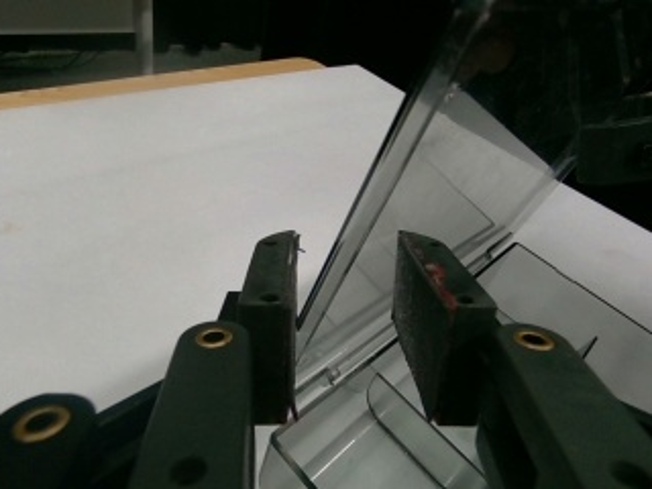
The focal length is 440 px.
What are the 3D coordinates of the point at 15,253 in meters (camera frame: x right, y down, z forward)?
(-0.158, 0.005, 0.216)

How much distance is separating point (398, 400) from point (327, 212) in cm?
13.9

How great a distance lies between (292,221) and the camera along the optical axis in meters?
0.29

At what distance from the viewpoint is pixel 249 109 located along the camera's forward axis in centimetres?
38.8

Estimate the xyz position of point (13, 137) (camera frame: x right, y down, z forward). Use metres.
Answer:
(-0.207, -0.071, 0.281)

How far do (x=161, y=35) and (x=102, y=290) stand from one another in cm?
147.4

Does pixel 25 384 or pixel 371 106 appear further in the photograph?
pixel 371 106

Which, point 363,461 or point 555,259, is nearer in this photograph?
point 363,461

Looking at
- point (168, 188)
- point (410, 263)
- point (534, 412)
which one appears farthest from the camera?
point (168, 188)

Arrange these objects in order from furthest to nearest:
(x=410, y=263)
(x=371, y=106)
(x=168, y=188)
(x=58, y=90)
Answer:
1. (x=371, y=106)
2. (x=58, y=90)
3. (x=168, y=188)
4. (x=410, y=263)

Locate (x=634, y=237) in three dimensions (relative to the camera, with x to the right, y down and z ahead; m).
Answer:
(0.262, -0.006, 0.387)

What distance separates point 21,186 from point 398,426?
248mm

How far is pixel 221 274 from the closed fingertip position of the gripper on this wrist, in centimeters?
14.2

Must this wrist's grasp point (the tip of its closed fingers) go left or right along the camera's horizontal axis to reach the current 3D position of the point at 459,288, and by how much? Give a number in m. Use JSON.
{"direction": "right", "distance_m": 0.018}

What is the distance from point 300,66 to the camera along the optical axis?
0.51 metres

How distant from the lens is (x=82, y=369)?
0.597 feet

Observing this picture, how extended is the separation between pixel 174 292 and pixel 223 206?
7.7 cm

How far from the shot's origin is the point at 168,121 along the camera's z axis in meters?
0.34

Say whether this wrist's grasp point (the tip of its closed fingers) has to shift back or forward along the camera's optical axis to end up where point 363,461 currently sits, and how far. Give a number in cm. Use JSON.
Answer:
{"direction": "forward", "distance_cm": 7.1}

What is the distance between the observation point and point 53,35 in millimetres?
1365

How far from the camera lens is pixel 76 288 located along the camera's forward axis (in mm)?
210

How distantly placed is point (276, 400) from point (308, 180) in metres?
0.27

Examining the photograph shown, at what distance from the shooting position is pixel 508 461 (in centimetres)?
6.2

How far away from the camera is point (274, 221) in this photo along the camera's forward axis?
11.23 inches

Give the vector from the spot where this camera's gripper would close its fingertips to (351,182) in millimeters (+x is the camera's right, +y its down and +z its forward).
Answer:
(15, -55, 228)

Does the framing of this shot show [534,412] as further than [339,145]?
No

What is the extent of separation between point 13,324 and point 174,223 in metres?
0.10
